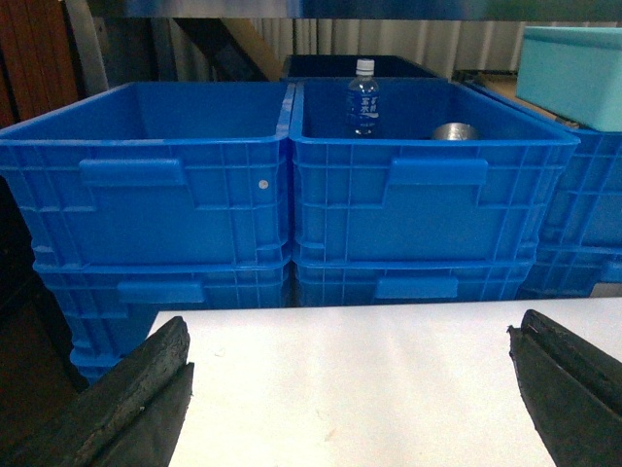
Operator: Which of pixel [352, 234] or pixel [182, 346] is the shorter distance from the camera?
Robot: pixel [182, 346]
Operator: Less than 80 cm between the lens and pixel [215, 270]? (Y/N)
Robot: Y
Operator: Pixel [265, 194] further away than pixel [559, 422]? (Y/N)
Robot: Y
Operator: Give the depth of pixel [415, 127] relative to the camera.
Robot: 81.6 cm
